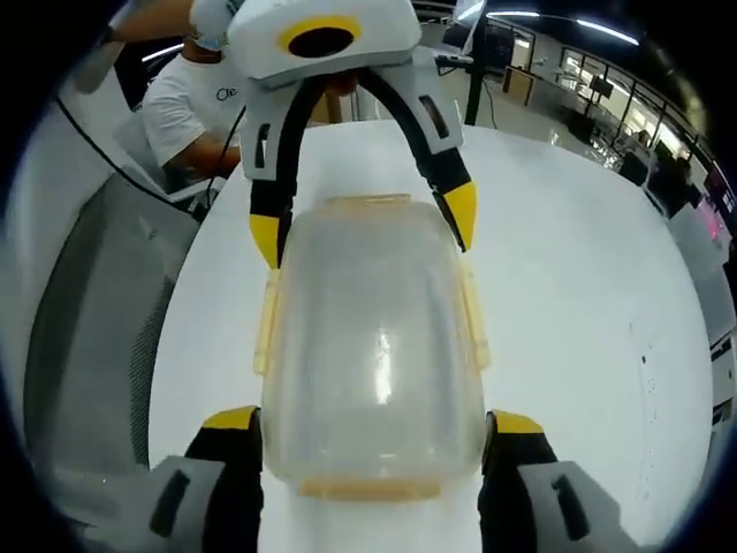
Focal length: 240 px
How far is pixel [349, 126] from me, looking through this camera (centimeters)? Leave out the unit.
39.2
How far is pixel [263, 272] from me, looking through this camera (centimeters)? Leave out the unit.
23.1
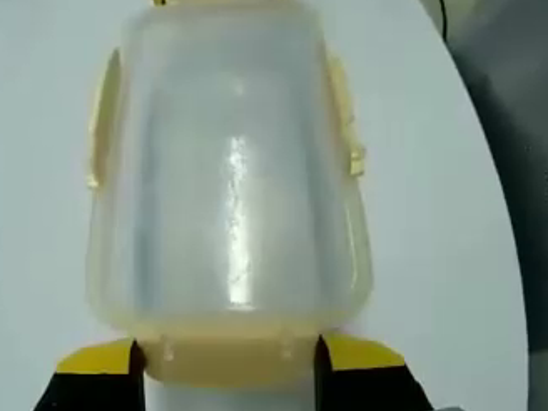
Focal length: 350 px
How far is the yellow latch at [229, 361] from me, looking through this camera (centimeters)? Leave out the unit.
11.5
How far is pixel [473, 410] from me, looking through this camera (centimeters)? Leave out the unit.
17.2
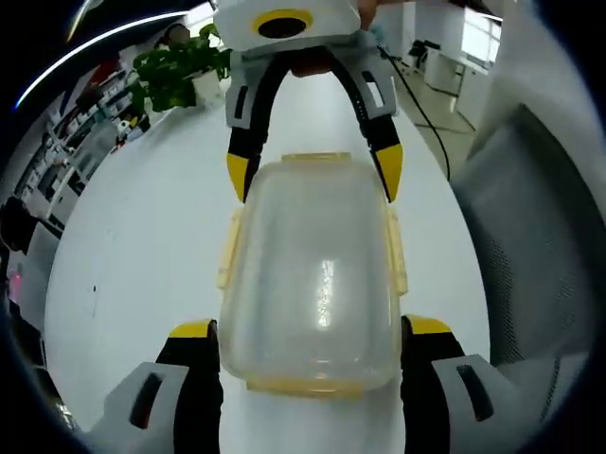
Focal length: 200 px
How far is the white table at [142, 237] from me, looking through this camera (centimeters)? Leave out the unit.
23.8
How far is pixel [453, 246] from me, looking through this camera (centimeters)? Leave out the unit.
18.8
